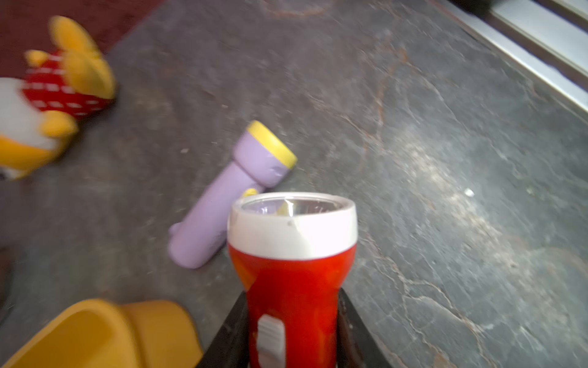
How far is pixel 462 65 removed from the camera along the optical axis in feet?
0.526

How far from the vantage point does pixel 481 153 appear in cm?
14.1

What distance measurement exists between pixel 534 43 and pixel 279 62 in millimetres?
204

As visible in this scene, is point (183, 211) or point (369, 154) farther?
point (183, 211)

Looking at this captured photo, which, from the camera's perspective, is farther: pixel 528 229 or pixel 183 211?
pixel 183 211

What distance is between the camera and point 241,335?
0.066m

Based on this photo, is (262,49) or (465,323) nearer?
(465,323)

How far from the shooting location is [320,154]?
0.180 metres

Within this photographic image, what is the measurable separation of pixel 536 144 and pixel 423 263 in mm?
102

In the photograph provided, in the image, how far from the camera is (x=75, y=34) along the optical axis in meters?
0.257

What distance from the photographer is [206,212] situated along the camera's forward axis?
16.1 centimetres

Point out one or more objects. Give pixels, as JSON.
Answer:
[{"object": "red flashlight", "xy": [291, 270]}]

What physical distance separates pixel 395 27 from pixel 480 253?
184 millimetres

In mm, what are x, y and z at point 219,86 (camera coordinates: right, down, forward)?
(-86, -106, 243)

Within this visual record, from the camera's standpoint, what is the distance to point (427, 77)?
0.167m

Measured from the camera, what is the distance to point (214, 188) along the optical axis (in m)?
0.162

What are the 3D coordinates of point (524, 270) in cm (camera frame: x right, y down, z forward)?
(13.5, 4.8, 11.9)

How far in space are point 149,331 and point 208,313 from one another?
0.048 meters
